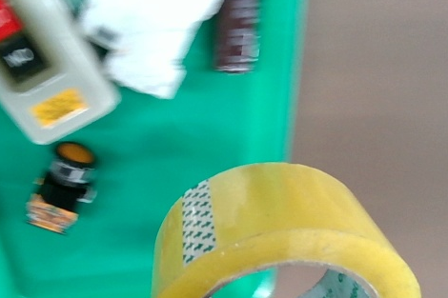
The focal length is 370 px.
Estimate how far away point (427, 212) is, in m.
0.361
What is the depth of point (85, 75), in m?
0.211
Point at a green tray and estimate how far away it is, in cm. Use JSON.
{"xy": [38, 282], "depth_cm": 34.7}
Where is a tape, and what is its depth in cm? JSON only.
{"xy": [258, 217], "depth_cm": 12.6}
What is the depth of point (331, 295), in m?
0.183
